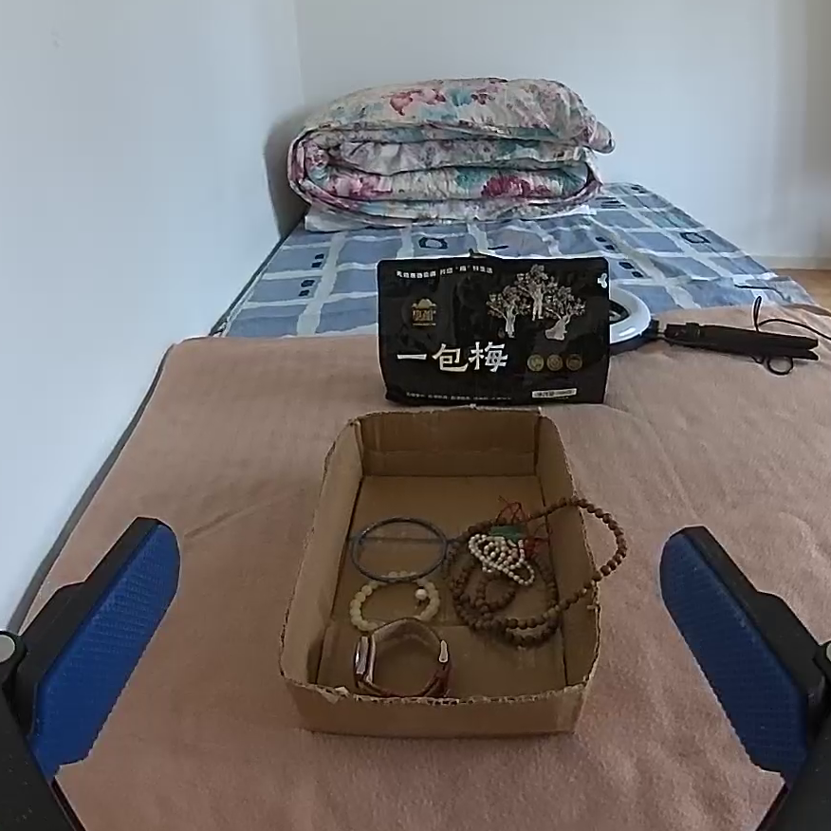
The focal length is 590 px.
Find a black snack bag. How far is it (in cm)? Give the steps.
Location: (471, 329)
Edge pixels: (378, 329), (609, 329)
Apparent size = 609 − 378 = 231 px
Real size ≈ 23.6 cm
Depth = focal length × real size / apparent size = 590 × 23.6 / 231 = 60.3 cm
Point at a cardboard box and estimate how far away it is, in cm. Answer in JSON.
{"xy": [446, 466], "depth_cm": 50.1}
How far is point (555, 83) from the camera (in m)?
1.218
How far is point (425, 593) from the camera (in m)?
0.386
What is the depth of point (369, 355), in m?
0.733
